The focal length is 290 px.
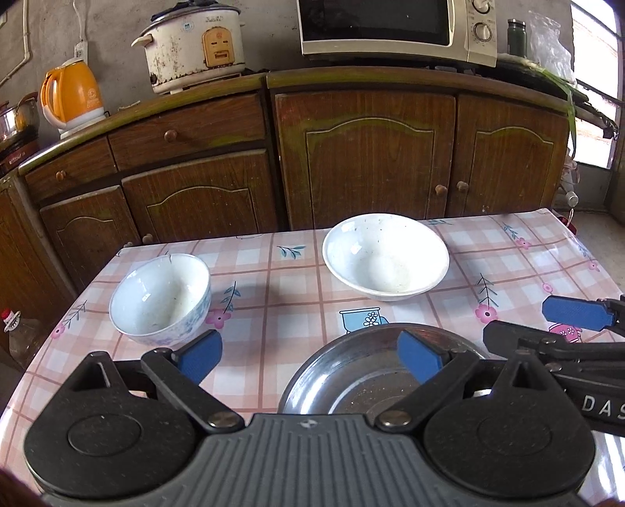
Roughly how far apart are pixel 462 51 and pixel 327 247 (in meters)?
0.572

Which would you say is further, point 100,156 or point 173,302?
point 100,156

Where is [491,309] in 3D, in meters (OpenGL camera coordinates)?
(0.229, -0.054, -0.315)

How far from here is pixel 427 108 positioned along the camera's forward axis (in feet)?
1.609

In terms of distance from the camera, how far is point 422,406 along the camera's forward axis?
63mm

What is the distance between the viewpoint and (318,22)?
1.448 feet

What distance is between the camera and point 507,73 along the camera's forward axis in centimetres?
51.9

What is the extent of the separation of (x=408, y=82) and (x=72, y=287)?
1154mm

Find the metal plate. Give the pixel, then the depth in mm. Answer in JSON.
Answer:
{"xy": [351, 380], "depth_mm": 257}

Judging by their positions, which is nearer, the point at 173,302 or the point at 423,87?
the point at 173,302

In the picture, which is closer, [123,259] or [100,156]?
[123,259]

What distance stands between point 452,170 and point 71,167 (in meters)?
0.930

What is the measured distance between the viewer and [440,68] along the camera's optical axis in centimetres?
52.6

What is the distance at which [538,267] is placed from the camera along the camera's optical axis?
1.169 ft

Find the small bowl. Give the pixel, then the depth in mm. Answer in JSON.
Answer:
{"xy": [162, 298], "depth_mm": 335}

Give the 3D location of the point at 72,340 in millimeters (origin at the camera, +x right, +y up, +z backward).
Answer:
(-345, -108, -307)

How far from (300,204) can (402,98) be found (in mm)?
317

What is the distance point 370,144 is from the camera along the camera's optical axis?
21.42 inches

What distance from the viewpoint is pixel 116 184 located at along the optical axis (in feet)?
1.887
